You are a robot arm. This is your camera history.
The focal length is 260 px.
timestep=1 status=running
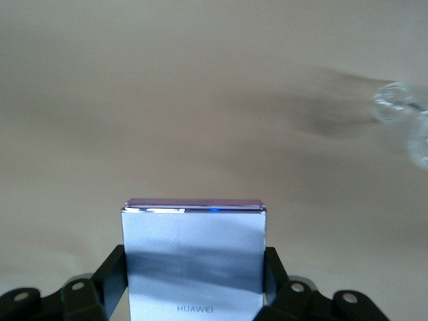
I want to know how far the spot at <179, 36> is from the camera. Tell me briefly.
Estimated at 377 mm.
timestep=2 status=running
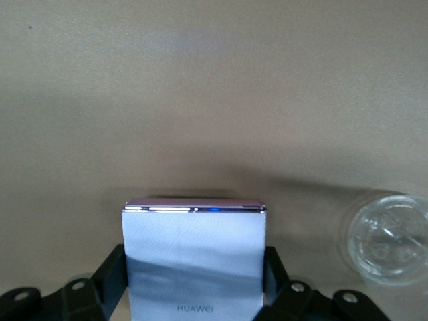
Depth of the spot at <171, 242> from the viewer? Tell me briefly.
Around 135 mm.
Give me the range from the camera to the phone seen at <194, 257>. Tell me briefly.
Its depth is about 136 mm.
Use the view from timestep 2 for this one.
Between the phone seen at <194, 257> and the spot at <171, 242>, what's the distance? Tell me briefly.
Close to 14 mm.
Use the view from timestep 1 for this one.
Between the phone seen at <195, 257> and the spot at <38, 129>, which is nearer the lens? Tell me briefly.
The phone seen at <195, 257> is closer to the camera.
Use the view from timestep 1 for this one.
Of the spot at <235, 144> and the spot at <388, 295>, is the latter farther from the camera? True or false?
True
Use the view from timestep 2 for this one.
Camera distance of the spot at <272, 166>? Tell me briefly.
Approximately 156 mm.
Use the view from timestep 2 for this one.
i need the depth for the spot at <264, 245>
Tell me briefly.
Somewhere near 135 mm.
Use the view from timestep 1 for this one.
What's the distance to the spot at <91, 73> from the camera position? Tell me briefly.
408 mm, roughly.
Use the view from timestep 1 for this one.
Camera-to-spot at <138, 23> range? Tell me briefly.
Roughly 373 mm.
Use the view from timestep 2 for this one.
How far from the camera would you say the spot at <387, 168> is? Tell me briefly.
156 mm, roughly.
